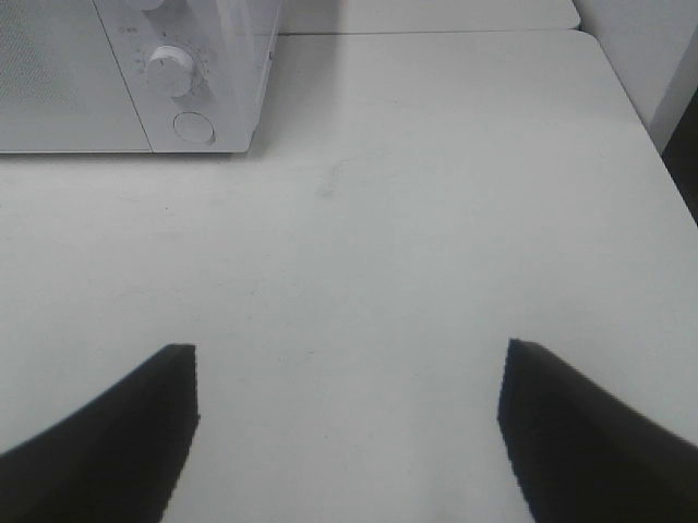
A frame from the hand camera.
Prompt: Could you tell me how far apart the microwave at pixel (103, 75) and the round release button at pixel (192, 128) really are? Use inches. Return JSON.
Response: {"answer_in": 3.2}

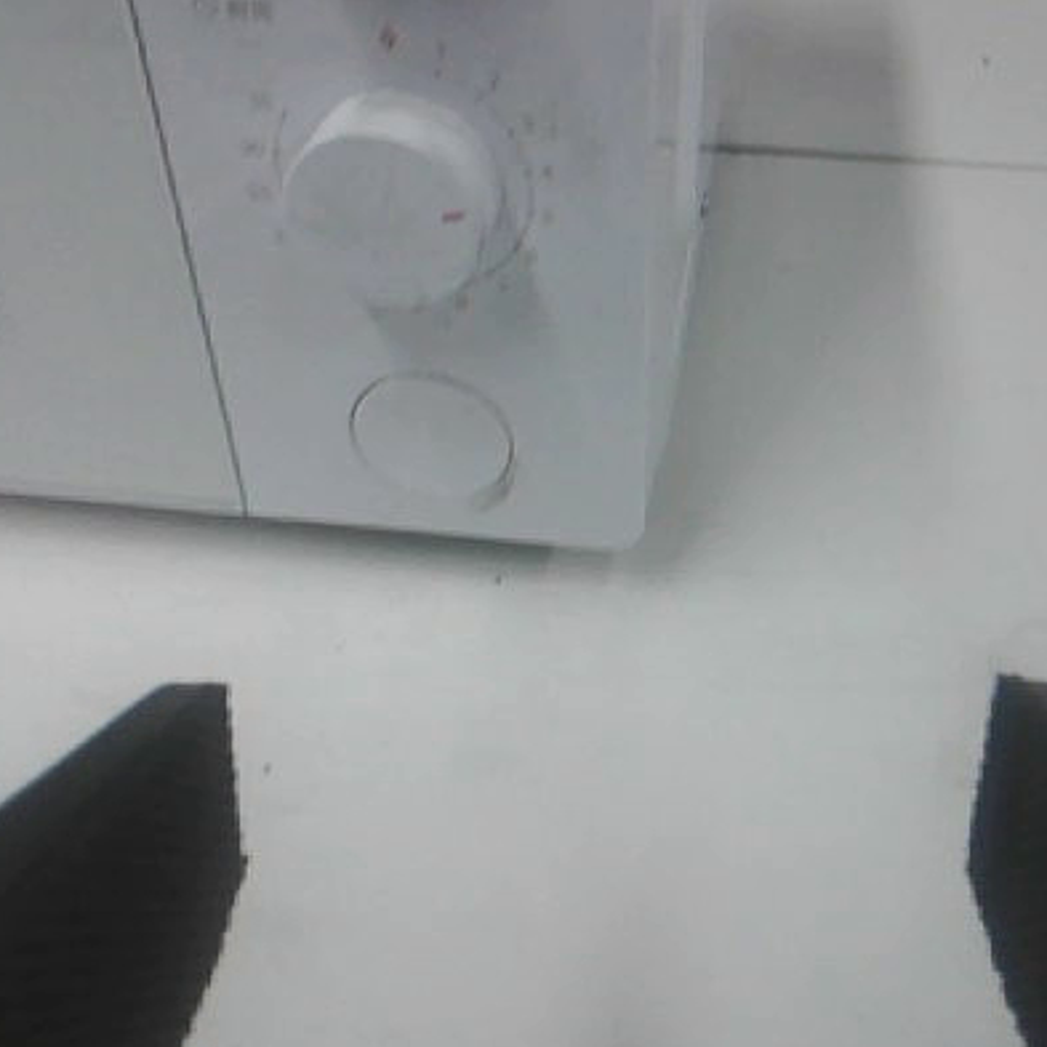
Prompt: Could you tell me how far apart the white dial at pixel (392, 193) and the microwave at pixel (225, 179) really are? Use inches. Return JSON.
Response: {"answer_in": 1.7}

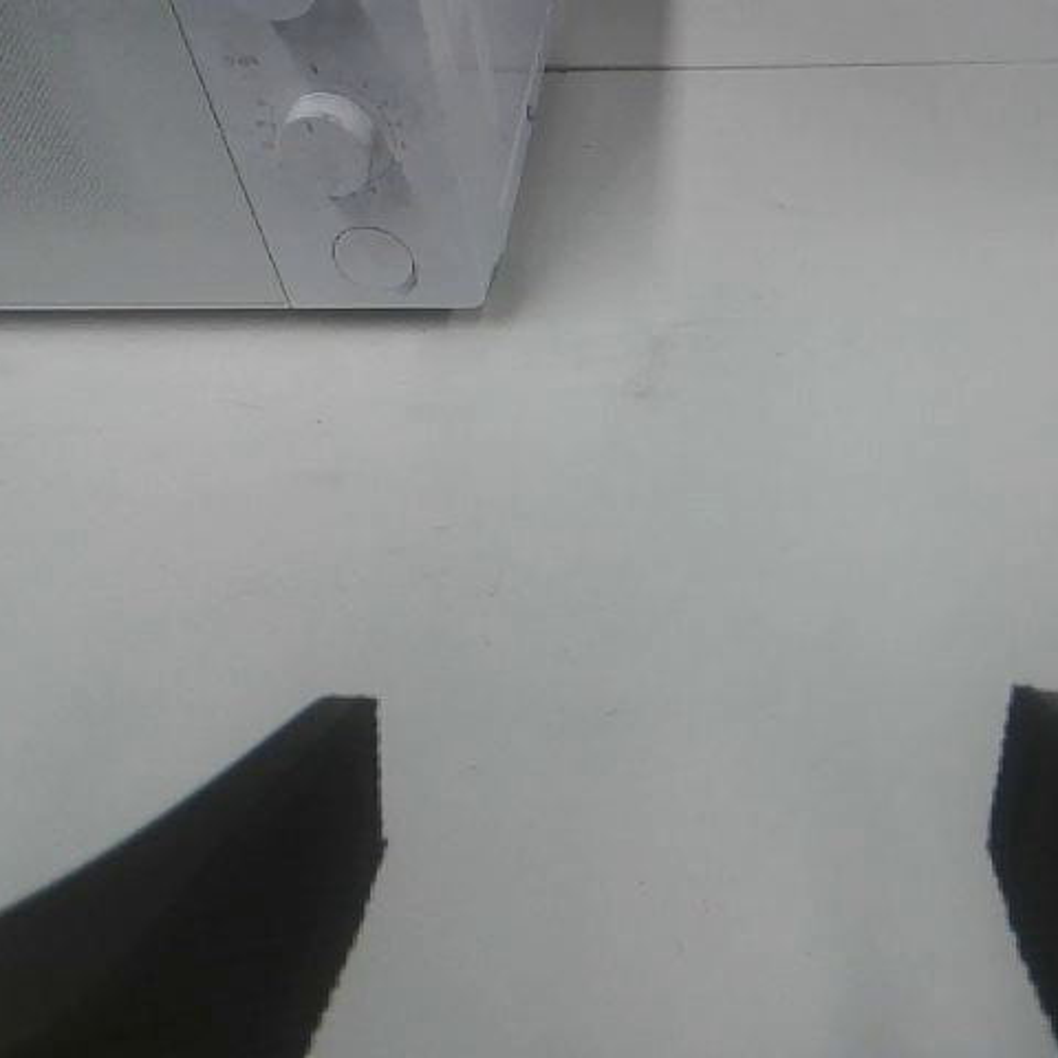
Prompt: Could you tell me how far apart the microwave at pixel (190, 153) and the white dial at pixel (331, 148) really are? Use inches. Return JSON.
Response: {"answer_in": 2.8}

